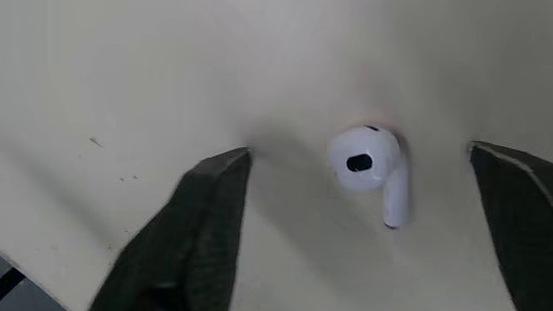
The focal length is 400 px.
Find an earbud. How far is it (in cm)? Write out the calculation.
Pixel: (366, 158)
Opposite edges: (350, 190), (406, 162)
Span in the image = √((406 - 350)² + (190 - 162)²) = 63 px
True span ≈ 1.6 cm
Distance = focal length × true span / span in the image = 400 × 1.6 / 63 = 10.2 cm
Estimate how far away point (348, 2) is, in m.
0.09
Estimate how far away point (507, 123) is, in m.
0.10
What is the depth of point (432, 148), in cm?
10.1
